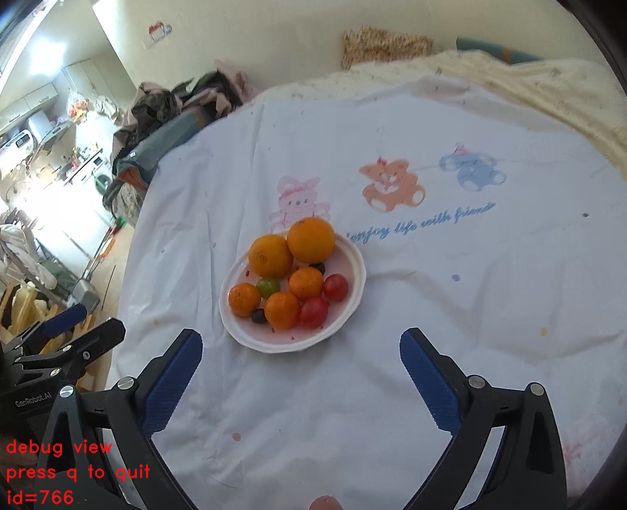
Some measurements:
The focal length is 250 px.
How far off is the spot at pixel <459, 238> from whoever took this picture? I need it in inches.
11.3 inches.

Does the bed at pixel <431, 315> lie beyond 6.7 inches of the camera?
Yep.

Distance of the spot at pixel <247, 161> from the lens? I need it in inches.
21.7 inches.

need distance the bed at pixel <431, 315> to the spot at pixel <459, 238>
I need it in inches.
4.7 inches.

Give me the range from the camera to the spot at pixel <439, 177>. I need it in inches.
14.3 inches.

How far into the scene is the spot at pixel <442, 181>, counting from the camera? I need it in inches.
14.0 inches.

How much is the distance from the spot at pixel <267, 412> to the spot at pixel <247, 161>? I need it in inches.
20.7 inches.

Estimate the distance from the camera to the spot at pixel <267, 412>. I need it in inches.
8.8 inches.

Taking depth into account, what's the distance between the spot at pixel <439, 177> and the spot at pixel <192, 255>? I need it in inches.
17.7 inches.

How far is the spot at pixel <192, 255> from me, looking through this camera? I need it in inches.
15.8 inches.

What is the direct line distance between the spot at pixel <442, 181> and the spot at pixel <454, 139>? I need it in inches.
6.4 inches.

